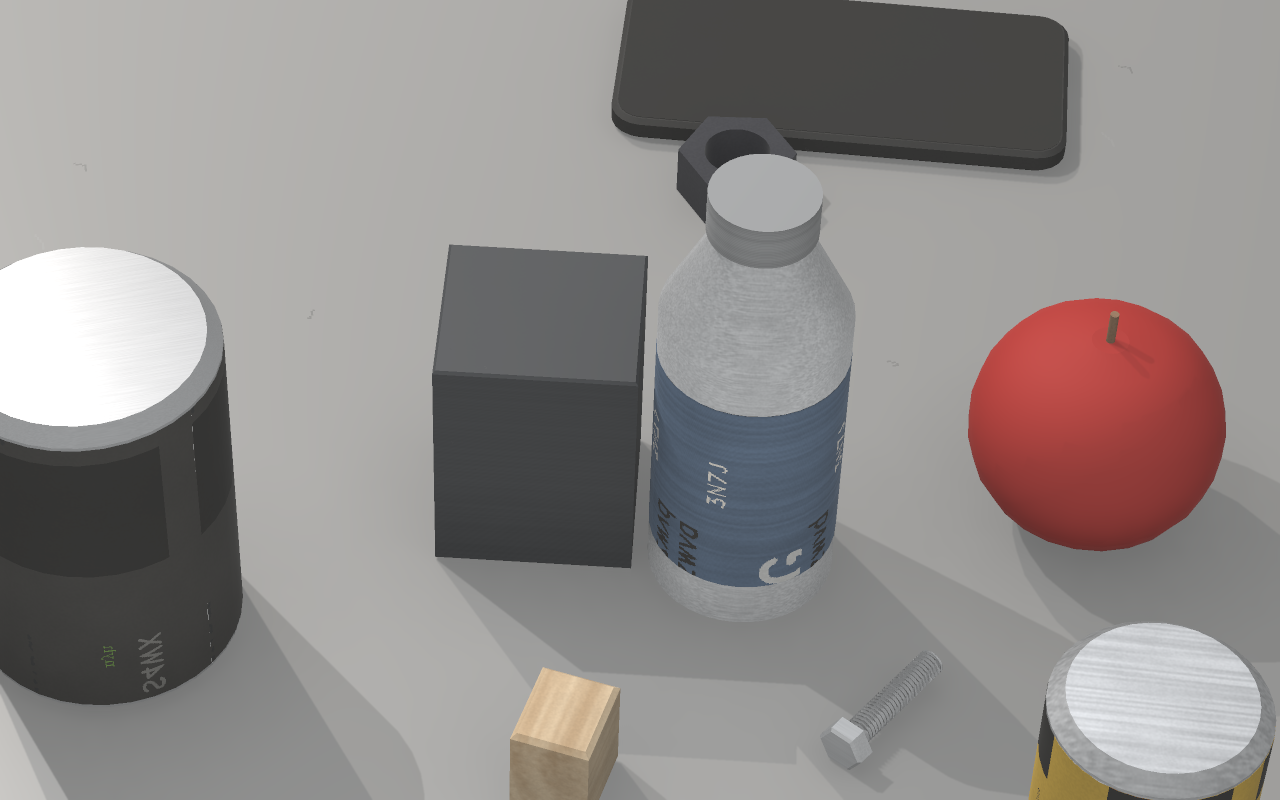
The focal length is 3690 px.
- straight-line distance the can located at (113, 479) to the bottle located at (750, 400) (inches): 7
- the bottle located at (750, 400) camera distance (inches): 38
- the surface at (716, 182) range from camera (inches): 38
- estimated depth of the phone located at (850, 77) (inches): 47
